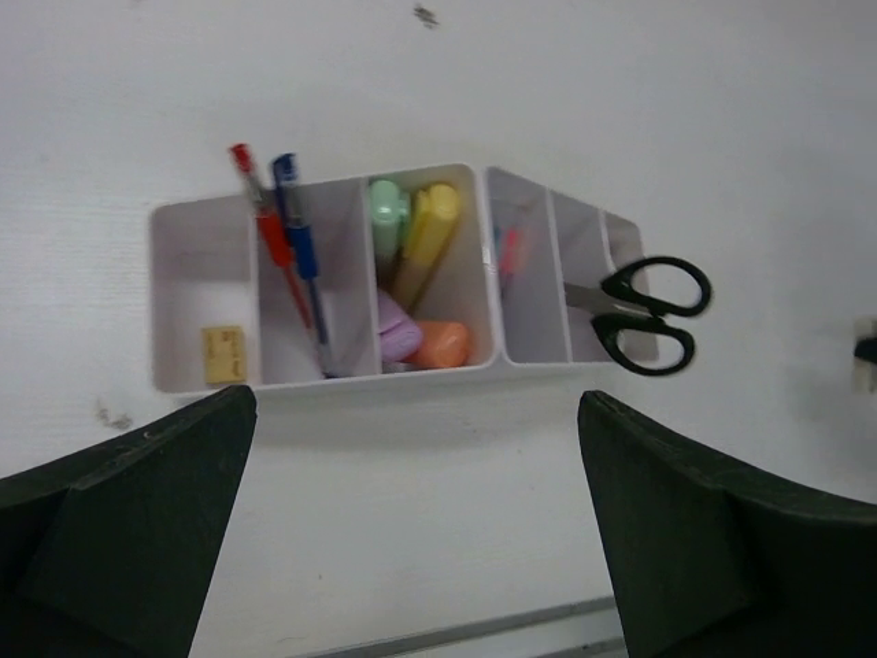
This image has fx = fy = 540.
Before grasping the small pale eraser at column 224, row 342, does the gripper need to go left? Yes
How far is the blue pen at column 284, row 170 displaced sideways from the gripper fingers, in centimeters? left by 6
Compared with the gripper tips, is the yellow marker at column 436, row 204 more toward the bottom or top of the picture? Top
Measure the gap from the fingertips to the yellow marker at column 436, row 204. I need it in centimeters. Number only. 13
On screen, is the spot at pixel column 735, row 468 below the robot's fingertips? Yes
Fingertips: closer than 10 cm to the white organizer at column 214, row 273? No
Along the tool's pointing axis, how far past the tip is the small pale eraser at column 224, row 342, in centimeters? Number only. 11
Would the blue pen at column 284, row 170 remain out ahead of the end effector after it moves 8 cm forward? Yes
